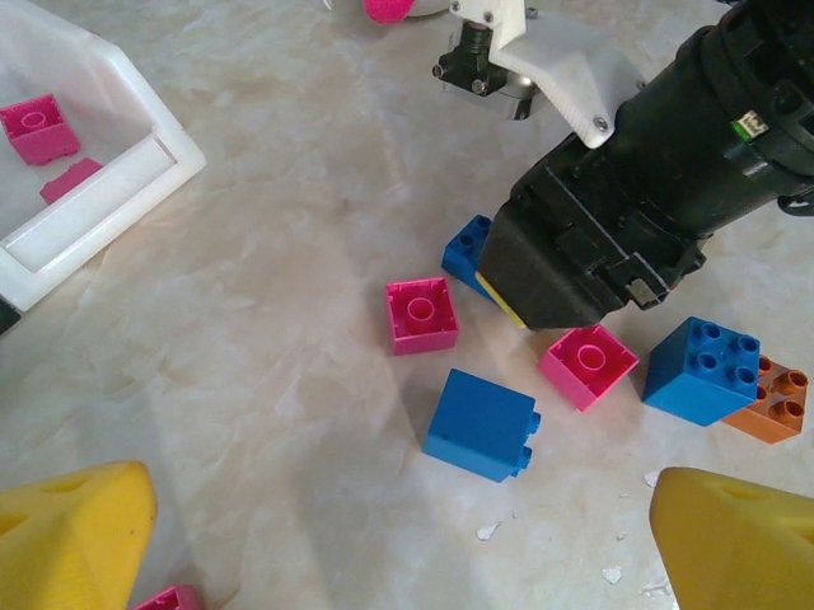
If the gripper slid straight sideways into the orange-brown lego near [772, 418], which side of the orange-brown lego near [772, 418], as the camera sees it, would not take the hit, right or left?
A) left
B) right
B
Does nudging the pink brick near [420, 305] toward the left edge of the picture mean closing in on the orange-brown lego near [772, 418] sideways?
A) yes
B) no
B
